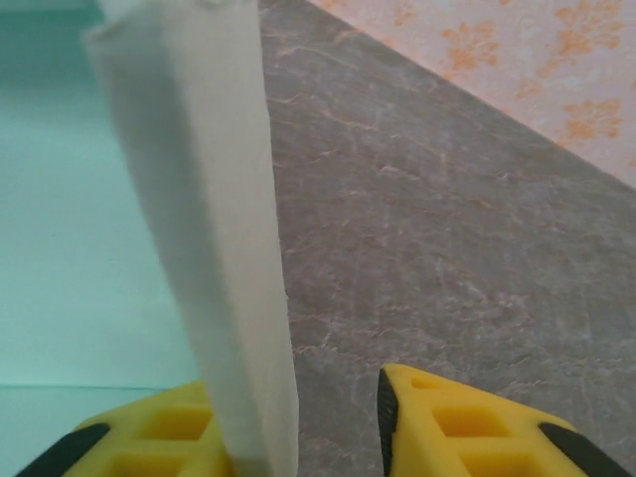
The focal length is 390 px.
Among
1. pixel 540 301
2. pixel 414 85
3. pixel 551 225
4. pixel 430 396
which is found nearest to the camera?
pixel 430 396

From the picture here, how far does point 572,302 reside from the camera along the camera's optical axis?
0.32 metres

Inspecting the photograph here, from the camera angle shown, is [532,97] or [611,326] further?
[532,97]

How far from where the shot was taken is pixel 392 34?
0.39m

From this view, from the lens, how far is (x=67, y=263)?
13.6cm

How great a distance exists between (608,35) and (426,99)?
0.508 ft

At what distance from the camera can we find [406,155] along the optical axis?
329 mm

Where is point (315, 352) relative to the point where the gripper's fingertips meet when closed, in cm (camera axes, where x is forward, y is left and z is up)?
(13.7, 0.4, -3.4)

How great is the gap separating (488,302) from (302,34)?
28.3cm

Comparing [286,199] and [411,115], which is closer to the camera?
[286,199]

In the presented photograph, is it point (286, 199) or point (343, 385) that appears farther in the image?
point (286, 199)

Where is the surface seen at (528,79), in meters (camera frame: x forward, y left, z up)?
(0.377, -0.202, 0.152)

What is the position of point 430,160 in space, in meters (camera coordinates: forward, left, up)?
(0.336, -0.094, 0.065)

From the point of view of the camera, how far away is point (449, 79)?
40.0 centimetres

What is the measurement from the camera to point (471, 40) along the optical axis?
1.205ft

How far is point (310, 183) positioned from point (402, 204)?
0.07 m

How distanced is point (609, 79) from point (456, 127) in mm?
142

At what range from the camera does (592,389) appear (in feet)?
0.93

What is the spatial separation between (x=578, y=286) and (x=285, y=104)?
0.29 meters

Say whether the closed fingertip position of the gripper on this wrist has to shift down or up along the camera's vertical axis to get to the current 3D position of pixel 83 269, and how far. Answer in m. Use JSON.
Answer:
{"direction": "up", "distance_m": 0.023}

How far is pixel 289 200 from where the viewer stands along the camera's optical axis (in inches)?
10.68

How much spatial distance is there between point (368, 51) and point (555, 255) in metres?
0.26

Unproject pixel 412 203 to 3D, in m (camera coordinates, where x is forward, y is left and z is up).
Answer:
(0.307, -0.072, 0.025)

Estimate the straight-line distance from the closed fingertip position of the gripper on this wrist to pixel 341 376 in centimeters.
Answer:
14.4

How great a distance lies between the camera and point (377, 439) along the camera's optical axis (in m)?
0.22

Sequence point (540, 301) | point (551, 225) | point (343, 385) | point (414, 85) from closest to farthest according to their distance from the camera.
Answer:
point (343, 385) < point (540, 301) < point (551, 225) < point (414, 85)

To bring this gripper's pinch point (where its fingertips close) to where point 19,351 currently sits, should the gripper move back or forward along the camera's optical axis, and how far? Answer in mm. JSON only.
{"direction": "forward", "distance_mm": 53}
